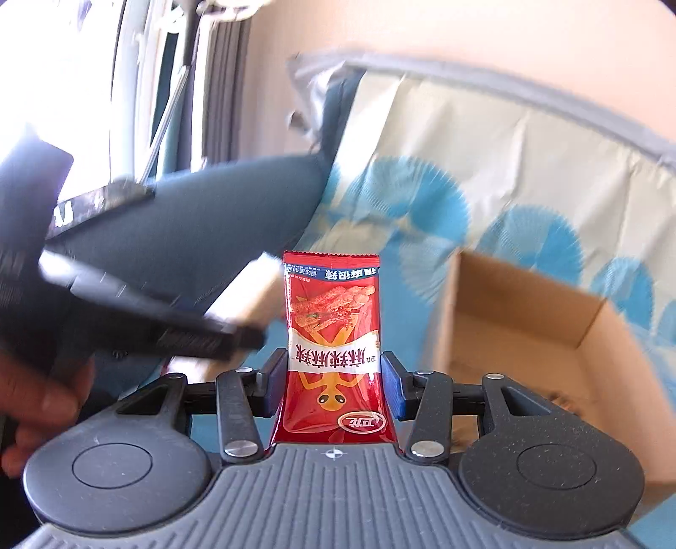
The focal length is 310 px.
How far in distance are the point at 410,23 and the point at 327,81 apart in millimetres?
336

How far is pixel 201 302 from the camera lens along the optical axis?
397 mm

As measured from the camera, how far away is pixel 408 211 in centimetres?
61.4

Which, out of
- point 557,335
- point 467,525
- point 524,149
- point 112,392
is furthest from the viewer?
point 524,149

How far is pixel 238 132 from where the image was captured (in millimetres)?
1025

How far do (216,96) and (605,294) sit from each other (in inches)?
48.81

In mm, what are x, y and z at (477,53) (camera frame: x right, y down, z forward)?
(396, -639, 639)

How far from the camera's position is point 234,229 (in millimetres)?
430

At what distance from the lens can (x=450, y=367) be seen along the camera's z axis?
1.212 feet

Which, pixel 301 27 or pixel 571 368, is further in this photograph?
pixel 301 27

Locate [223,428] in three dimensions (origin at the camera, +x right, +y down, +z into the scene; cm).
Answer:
(-2.6, 3.3, 6.4)

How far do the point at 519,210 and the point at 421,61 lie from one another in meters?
0.434

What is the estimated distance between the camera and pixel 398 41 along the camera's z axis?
0.705m

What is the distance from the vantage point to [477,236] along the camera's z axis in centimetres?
59.0

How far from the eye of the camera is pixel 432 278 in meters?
0.593

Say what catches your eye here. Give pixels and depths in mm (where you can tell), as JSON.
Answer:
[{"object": "cardboard box", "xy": [520, 321], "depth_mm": 440}, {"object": "pale packet", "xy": [249, 296], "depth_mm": 226}, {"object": "red snack packet", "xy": [334, 338]}]

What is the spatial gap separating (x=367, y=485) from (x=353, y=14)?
1082mm

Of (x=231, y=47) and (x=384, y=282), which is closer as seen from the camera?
(x=384, y=282)
